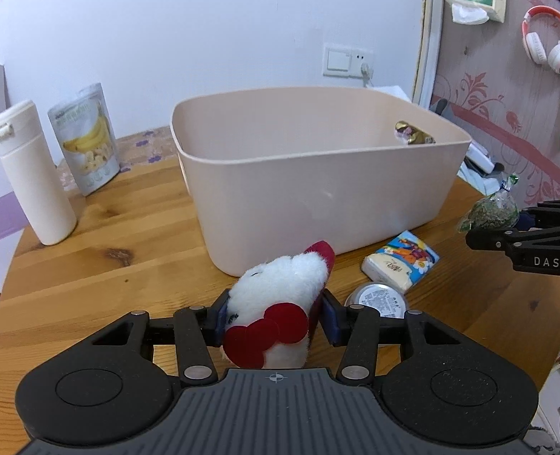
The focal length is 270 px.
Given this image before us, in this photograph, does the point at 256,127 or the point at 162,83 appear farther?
the point at 162,83

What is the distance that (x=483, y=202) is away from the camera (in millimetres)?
199

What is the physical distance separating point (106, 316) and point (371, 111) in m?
0.416

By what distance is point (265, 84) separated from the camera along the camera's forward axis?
1.899ft

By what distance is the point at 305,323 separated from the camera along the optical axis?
0.104 m

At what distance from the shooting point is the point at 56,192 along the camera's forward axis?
230mm

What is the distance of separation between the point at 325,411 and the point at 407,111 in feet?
1.205

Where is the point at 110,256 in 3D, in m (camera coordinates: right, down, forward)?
(-0.178, 0.030, 0.240)

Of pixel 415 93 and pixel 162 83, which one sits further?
pixel 415 93

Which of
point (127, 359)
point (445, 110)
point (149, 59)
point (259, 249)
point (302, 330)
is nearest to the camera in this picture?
point (127, 359)

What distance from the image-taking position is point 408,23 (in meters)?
0.584

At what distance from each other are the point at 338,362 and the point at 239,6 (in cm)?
64.7

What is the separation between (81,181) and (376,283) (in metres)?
0.404

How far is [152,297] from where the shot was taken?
8.18 inches

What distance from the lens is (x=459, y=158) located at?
212 millimetres

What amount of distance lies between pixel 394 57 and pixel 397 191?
0.730 meters

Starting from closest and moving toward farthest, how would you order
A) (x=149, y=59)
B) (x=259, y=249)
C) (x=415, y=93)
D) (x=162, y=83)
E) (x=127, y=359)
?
(x=127, y=359) < (x=259, y=249) < (x=149, y=59) < (x=162, y=83) < (x=415, y=93)

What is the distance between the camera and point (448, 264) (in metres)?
0.243

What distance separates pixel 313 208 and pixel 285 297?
0.260ft

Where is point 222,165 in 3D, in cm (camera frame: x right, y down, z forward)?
(-3.1, -3.4, 14.0)

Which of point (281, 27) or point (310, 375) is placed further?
point (281, 27)

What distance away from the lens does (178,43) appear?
0.436 meters

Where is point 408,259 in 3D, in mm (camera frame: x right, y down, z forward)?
(116, 29, 219)
